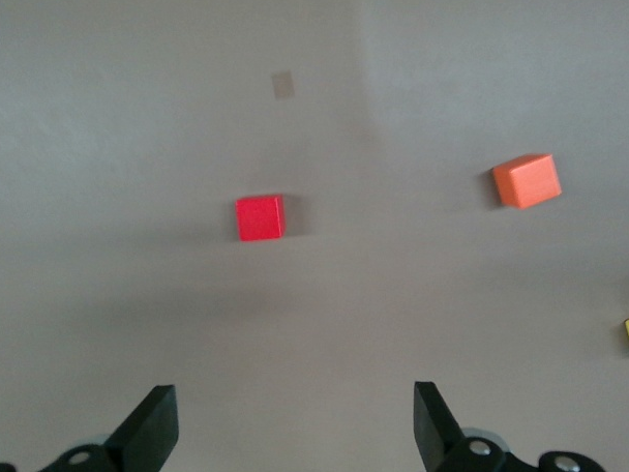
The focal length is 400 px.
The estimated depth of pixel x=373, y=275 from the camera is 51.9 cm.
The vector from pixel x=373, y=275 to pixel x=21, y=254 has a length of 45.4 cm.
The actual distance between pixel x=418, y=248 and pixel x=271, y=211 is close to 19.4 cm.
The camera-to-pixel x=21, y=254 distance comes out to 51.8 cm.
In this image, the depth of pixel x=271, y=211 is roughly 46.2 cm.
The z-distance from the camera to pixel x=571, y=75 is 46.7 cm.
